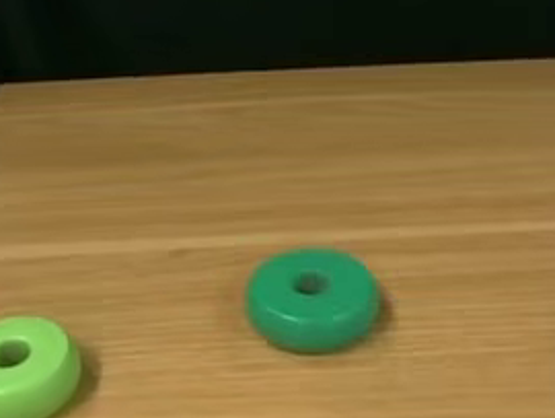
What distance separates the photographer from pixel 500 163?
18.94 inches

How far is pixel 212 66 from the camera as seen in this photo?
0.730 metres

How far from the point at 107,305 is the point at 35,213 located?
0.336 feet

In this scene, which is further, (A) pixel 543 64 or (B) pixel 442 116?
(A) pixel 543 64

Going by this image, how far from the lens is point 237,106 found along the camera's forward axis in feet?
1.839

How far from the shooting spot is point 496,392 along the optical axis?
1.040 ft

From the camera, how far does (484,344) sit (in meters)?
0.342

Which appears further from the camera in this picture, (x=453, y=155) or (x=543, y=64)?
(x=543, y=64)

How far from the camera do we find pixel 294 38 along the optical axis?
0.719 meters

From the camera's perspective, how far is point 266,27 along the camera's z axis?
28.15 inches

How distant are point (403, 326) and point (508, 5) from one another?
0.438 meters

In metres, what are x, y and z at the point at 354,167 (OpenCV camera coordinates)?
(0.045, -0.023, 0.481)

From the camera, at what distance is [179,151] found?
50.7cm

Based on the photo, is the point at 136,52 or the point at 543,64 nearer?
the point at 543,64

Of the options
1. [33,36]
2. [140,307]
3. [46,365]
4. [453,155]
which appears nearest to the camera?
[46,365]

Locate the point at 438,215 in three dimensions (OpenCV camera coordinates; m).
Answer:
(0.086, 0.004, 0.433)

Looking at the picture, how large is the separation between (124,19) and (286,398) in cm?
48.2

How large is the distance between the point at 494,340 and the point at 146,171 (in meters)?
0.235

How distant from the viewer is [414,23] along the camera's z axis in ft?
2.339

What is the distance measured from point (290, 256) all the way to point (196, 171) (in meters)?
0.136

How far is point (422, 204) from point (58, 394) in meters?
0.228

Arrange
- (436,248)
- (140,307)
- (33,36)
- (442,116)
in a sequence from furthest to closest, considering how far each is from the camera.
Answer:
(33,36), (442,116), (436,248), (140,307)

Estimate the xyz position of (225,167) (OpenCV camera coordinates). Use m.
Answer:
(-0.032, -0.024, 0.486)
